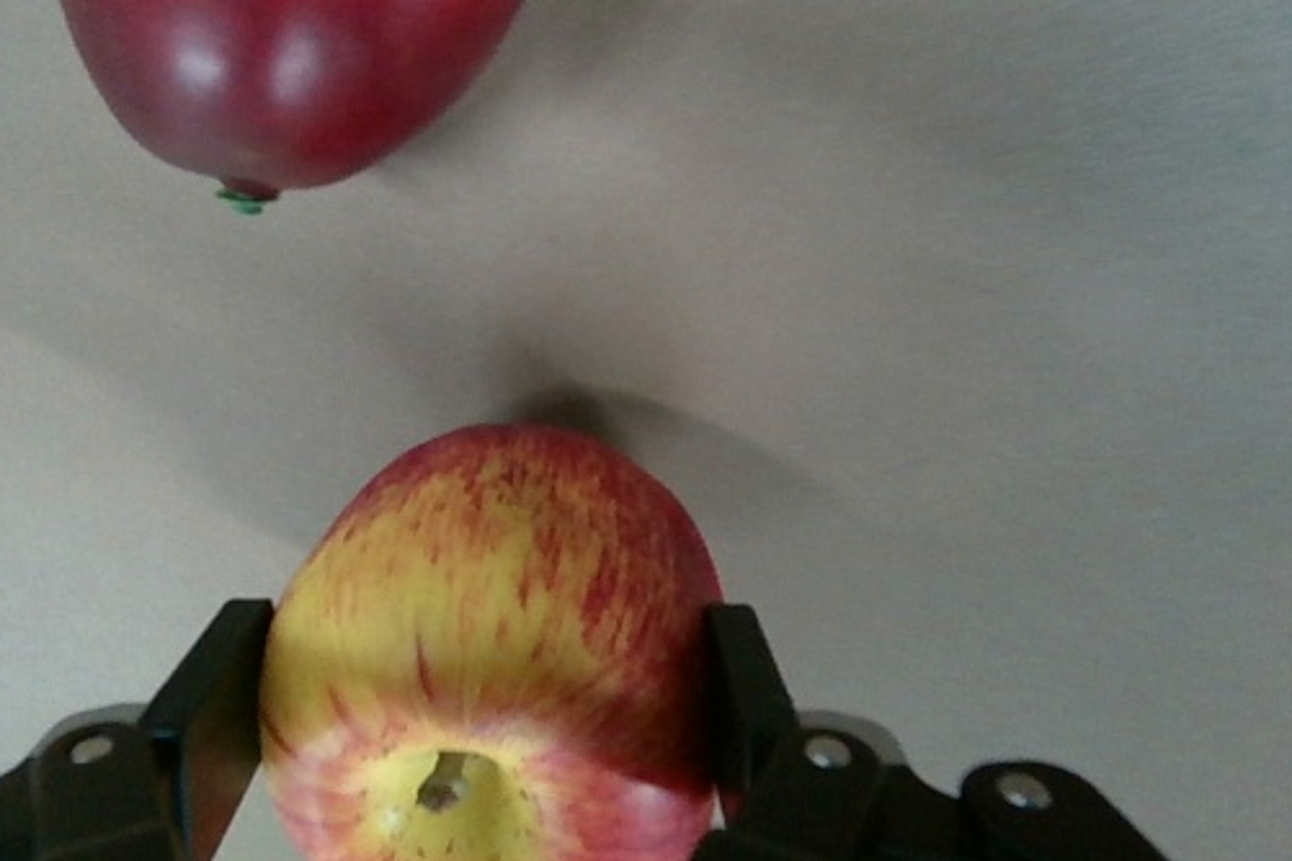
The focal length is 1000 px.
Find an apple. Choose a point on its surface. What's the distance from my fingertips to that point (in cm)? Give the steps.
Where the fingertips would meet: at (487, 677), depth ≈ 16.4 cm
Apple: at (486, 674), depth ≈ 13.0 cm
Forward = object depth - fingertip depth = 13.0 - 16.4 = -3.4 cm
Right of the fingertips ≈ 0.2 cm
Down from the fingertips ≈ -1.3 cm
Total distance = sqrt(forward^2 + right^2 + down^2) = sqrt((-3.4)^2 + 0.2^2 + (-1.3)^2) = 3.6 cm
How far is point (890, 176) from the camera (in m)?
0.17
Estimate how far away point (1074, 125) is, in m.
0.16
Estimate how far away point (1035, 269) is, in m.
0.17
